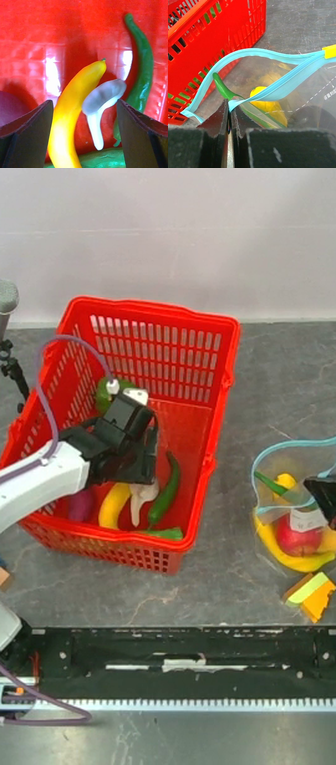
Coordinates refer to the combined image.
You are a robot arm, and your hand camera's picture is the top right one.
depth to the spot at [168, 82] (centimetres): 25.4
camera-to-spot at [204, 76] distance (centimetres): 33.2
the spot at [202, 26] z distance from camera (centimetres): 29.5
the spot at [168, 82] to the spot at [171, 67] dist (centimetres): 3.3
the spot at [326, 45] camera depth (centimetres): 42.2
